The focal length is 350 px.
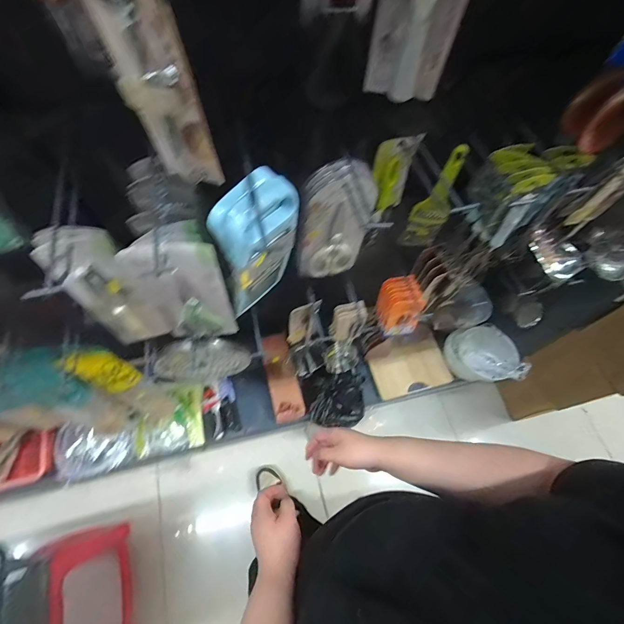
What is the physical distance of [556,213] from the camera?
2.238 feet

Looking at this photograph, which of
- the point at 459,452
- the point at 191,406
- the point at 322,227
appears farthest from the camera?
the point at 191,406

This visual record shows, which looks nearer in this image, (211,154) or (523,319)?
(211,154)

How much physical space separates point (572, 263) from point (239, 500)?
5.443 feet

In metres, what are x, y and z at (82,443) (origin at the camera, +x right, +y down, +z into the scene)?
(-0.809, 0.463, 1.233)

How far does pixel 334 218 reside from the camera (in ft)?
1.910

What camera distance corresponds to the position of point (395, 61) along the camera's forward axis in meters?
0.429

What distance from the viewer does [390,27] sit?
15.85 inches

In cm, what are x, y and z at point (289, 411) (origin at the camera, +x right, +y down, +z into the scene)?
(-8.2, 36.3, 127.3)

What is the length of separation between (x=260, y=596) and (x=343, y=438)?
9.10 inches

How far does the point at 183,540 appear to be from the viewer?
135.8 cm

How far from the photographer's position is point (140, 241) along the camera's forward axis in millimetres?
444

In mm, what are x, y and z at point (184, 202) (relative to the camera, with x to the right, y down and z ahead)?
(-188, -160, 514)

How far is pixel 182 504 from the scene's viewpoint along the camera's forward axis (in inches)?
62.68

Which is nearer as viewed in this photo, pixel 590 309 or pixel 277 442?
pixel 590 309

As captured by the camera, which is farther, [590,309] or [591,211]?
[590,309]

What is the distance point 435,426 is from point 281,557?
125.5cm

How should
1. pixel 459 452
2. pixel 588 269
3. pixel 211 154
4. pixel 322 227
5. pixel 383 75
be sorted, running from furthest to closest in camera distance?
pixel 588 269 → pixel 322 227 → pixel 459 452 → pixel 383 75 → pixel 211 154

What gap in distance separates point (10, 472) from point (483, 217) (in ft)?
5.043

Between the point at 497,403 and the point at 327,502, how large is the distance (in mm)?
749

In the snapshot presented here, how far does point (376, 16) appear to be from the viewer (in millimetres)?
403

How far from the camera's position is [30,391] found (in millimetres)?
739

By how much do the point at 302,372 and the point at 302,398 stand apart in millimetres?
188
